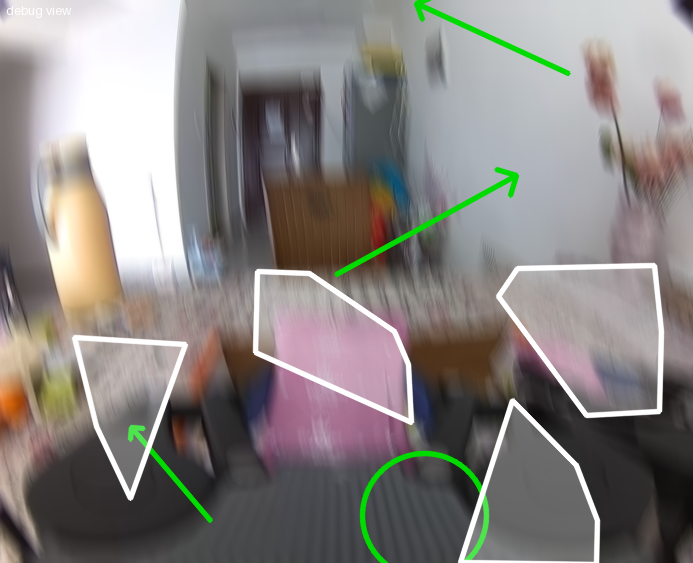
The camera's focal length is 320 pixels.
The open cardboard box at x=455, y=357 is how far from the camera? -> 33.7 cm
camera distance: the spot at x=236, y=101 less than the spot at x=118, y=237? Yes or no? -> no
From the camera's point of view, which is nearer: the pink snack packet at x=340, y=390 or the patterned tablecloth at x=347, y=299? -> the pink snack packet
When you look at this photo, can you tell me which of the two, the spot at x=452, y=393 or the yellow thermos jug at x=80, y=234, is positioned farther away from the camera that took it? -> the yellow thermos jug at x=80, y=234
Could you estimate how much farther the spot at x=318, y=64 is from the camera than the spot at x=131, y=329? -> 331.0 cm
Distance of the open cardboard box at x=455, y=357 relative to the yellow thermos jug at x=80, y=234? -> 59.5 cm
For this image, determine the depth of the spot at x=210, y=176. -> 319.3 cm
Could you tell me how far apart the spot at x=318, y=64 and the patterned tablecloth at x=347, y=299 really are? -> 452.3 cm
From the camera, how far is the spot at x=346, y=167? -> 295.4 cm
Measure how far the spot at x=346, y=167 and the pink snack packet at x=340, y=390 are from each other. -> 307.8 cm
